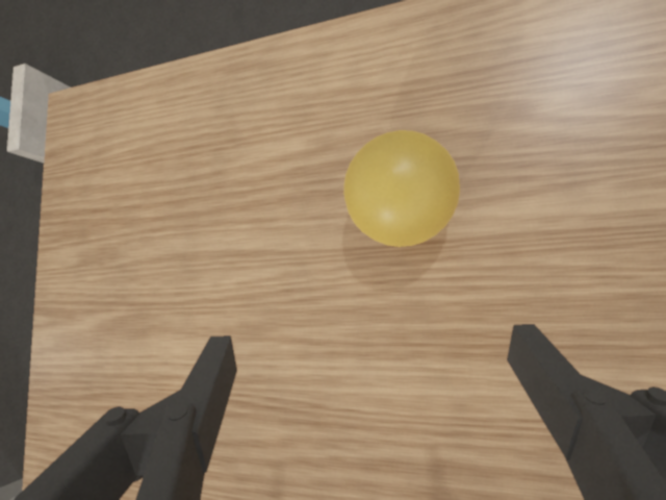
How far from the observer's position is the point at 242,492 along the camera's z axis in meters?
0.293

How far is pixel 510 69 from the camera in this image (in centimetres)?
26.5

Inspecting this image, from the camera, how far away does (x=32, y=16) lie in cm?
189.3

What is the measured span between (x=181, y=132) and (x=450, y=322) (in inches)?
10.61

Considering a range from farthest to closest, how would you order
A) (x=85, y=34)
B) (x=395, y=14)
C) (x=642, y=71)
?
1. (x=85, y=34)
2. (x=395, y=14)
3. (x=642, y=71)

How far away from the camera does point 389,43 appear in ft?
0.967

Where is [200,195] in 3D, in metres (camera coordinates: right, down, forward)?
(-0.111, -0.046, 0.335)

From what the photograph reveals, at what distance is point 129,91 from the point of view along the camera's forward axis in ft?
1.226

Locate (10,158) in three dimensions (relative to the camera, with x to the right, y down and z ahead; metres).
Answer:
(-1.468, -0.415, 1.831)

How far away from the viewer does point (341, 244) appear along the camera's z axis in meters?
0.290

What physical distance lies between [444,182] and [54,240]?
0.368 m

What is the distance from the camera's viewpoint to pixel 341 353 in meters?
0.281

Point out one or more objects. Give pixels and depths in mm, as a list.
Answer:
- ball (402, 188): 210 mm

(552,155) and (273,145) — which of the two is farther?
(273,145)

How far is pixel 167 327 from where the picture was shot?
1.086ft

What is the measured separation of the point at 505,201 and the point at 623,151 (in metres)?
0.071

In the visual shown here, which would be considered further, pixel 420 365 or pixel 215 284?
pixel 215 284

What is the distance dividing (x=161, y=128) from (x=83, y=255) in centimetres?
13.7
